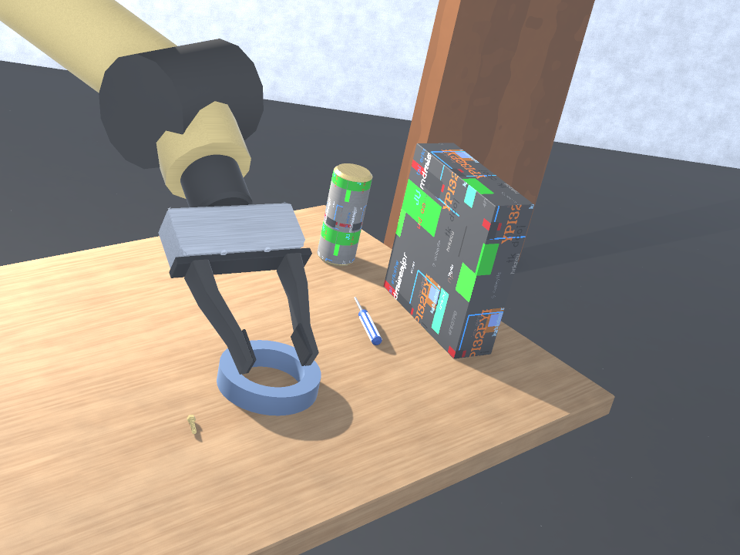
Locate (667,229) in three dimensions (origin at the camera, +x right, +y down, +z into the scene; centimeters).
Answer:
(108.6, -17.6, 413.9)

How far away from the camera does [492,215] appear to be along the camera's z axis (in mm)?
1305

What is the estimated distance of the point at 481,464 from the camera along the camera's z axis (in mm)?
1240

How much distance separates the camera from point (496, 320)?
1.397 m

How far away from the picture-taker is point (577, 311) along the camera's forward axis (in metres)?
3.408

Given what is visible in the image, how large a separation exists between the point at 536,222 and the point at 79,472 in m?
3.026

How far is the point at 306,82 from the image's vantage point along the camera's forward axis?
4.501 m

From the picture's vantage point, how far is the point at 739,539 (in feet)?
8.388

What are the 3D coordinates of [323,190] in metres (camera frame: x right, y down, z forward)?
(-0.158, -0.296, 3.830)

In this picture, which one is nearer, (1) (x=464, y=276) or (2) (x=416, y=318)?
(1) (x=464, y=276)

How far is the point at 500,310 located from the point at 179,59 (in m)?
0.663

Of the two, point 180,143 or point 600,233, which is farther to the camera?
point 600,233

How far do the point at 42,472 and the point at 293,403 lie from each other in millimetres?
277

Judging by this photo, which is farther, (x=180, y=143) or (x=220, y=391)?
(x=220, y=391)

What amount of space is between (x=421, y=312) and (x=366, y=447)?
295mm

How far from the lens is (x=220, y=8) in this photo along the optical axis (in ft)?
14.156

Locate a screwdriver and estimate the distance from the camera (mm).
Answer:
[368, 325], 1402 mm

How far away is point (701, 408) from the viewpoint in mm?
3040
